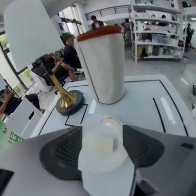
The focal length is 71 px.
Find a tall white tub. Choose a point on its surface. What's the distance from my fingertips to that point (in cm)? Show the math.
Where the fingertips would meet: pixel (106, 124), depth ≈ 11.0 cm
Tall white tub: pixel (103, 65), depth ≈ 17.2 cm
Forward = object depth − fingertip depth = 17.2 − 11.0 = 6.2 cm
Right of the fingertips ≈ -0.5 cm
Down from the fingertips ≈ -11.9 cm
Straight-line distance = √(forward² + right² + down²) = √(6.2² + (-0.5)² + (-11.9)²) = 13.4 cm
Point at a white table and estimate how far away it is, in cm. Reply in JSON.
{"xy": [152, 98], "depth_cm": 23.6}
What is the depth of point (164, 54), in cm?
199.2
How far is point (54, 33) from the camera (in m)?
0.137
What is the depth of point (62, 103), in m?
0.278
